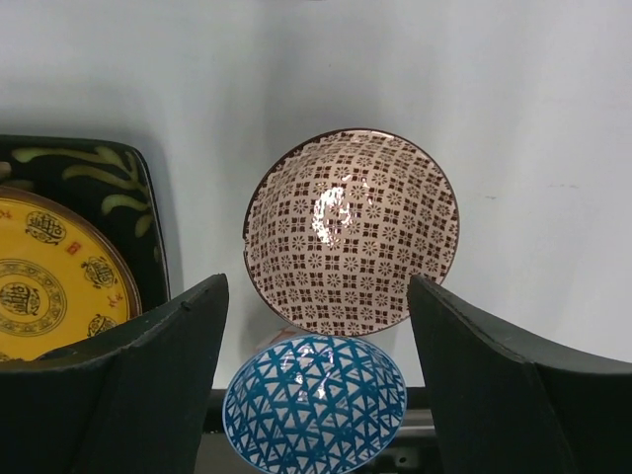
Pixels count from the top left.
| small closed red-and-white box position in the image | Not in frame |
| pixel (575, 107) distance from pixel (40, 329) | 39cm |
